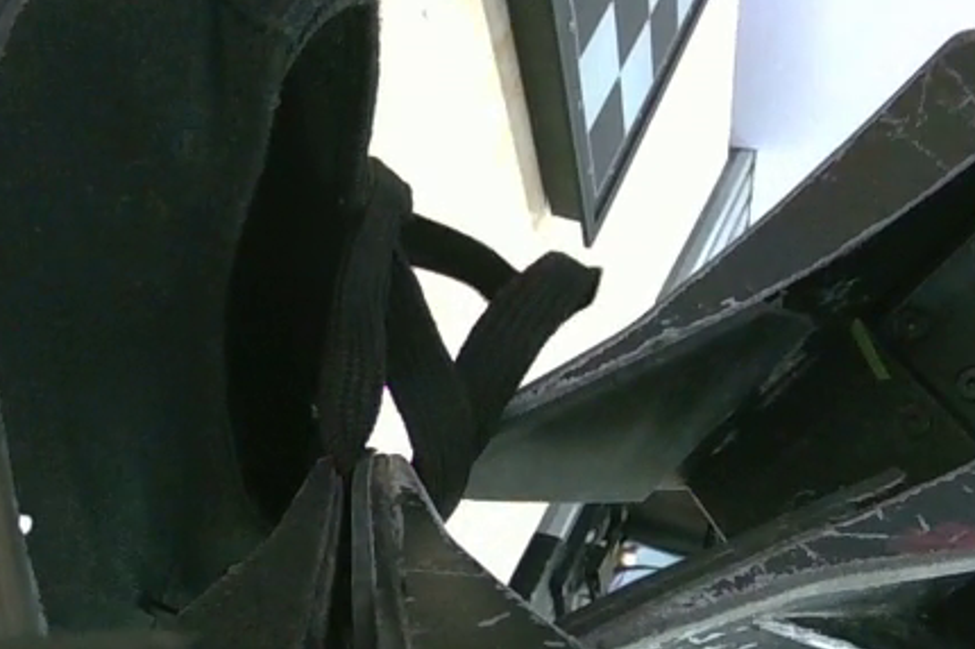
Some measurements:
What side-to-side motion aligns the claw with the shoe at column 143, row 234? Roughly 3.2cm to the left.
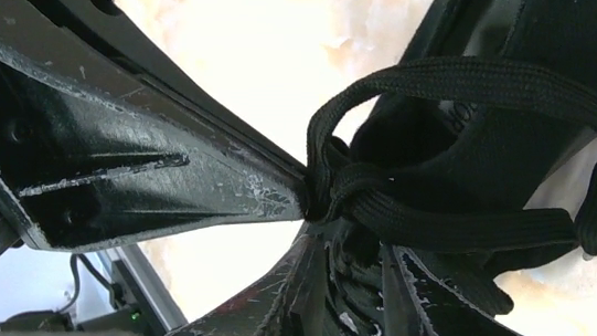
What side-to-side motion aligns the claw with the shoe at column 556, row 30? Roughly 5.0cm to the right.
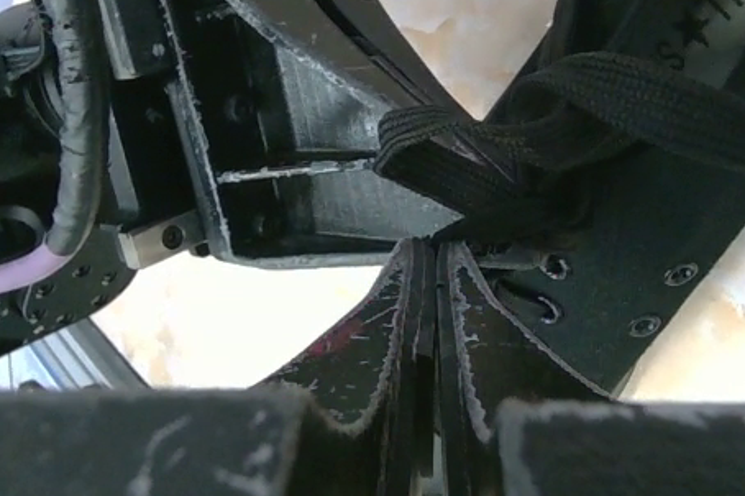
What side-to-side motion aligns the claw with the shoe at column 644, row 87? Roughly 3.5cm to the right.
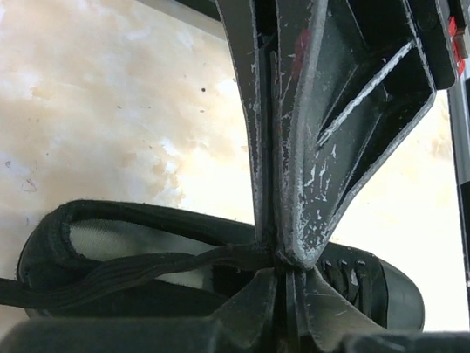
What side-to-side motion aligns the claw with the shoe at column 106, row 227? Roughly 7.1cm to the left.
